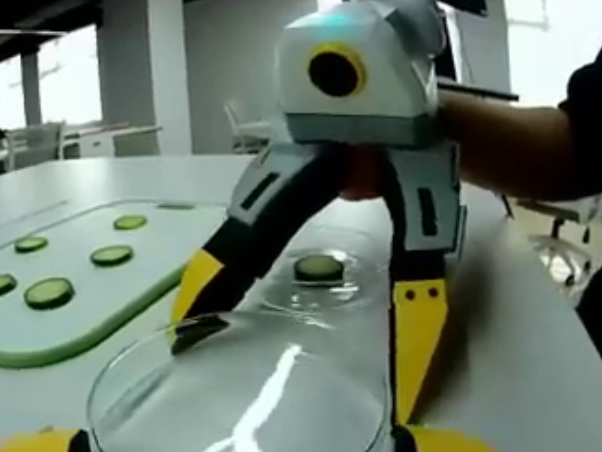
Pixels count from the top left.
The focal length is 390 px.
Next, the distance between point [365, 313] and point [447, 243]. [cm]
The Euclidean distance from point [365, 313] to point [447, 243] measures 7.7 cm.
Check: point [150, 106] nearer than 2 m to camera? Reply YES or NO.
NO
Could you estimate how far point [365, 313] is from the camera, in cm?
The distance between the lens and point [365, 313] is 21.3 cm.
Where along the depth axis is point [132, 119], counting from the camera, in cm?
The camera is separated from point [132, 119] by 419.2 cm.
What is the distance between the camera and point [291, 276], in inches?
The range from the camera to point [291, 276] is 10.2 in.
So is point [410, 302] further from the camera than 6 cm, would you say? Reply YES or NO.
YES
